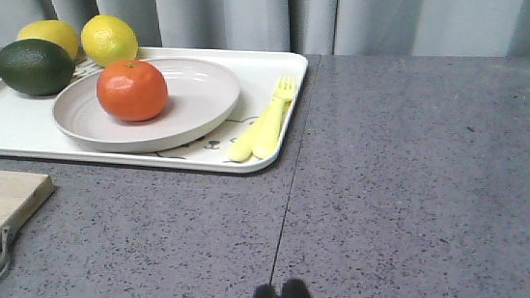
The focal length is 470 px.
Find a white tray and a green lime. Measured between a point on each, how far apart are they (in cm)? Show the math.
White tray: at (13, 124), depth ≈ 52.8 cm
Green lime: at (36, 67), depth ≈ 54.5 cm
Offset across the image ≈ 7.0 cm
Depth offset = 54.5 - 52.8 = 1.7 cm
Total distance = sqrt(offset across the image^2 + depth offset^2) = sqrt(7.0^2 + 1.7^2) = 7.2 cm
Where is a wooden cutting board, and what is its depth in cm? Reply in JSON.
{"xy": [6, 197], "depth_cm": 39.9}
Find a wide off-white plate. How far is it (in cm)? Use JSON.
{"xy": [204, 88], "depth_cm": 57.3}
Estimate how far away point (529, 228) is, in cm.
36.7
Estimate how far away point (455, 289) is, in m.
0.32
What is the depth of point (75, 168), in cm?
46.1
